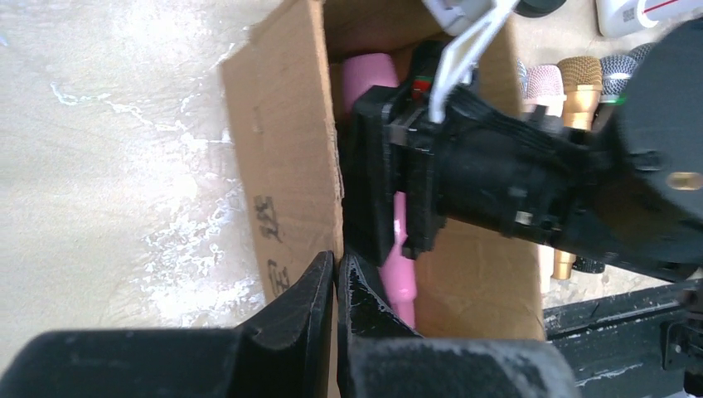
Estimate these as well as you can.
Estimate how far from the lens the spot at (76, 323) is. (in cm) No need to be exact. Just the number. 27
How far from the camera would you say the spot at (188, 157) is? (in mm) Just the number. 280
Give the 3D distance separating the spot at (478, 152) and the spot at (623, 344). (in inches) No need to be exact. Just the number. 19
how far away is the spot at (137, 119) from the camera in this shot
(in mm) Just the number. 265
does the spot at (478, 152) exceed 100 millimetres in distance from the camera yes
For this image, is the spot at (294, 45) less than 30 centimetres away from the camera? yes
